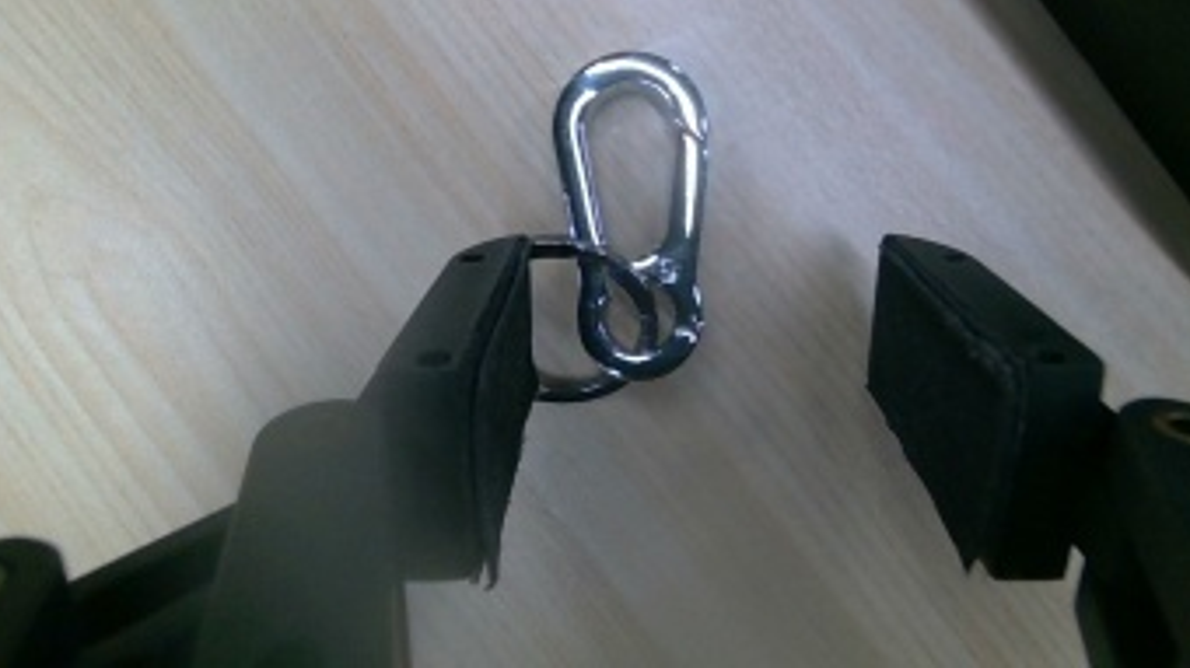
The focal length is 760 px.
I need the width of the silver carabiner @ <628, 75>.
About 2.0 cm.

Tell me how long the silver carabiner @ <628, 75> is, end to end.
About 5.0 cm.

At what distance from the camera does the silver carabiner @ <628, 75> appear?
About 11.7 cm.

